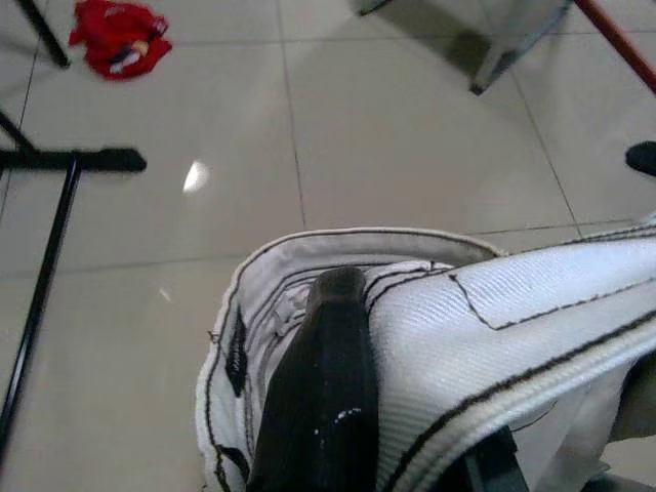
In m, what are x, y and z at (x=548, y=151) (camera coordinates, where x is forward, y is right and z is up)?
(0.915, 0.483, 0.209)

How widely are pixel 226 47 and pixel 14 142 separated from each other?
453 mm

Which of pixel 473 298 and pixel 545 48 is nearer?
pixel 473 298

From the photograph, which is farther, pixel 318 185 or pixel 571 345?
pixel 318 185

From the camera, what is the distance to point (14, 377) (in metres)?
0.611

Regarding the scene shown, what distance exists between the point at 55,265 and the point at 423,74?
2.743ft

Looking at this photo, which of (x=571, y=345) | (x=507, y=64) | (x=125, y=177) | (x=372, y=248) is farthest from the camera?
(x=507, y=64)

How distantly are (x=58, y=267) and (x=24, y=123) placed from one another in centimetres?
31.7

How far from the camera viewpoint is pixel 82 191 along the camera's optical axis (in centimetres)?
74.5

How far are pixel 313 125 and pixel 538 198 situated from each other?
49.8 cm

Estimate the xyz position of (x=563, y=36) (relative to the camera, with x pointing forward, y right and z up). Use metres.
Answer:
(1.054, 0.595, 0.536)

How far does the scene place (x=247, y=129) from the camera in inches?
33.19

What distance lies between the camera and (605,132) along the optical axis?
3.125 ft

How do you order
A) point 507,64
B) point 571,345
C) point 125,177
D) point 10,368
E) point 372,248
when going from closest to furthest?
point 571,345 < point 372,248 < point 10,368 < point 125,177 < point 507,64

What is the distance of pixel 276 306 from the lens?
18.4cm

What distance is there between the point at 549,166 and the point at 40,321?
3.323 feet

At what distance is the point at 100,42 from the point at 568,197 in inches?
39.84

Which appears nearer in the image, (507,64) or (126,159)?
(126,159)

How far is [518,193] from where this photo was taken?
0.871 metres

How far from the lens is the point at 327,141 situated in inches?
33.67

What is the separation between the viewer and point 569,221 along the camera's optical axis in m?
0.859

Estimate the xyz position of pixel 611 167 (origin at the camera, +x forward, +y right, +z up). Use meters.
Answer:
(0.918, 0.625, 0.174)

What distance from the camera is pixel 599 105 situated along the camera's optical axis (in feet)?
3.216
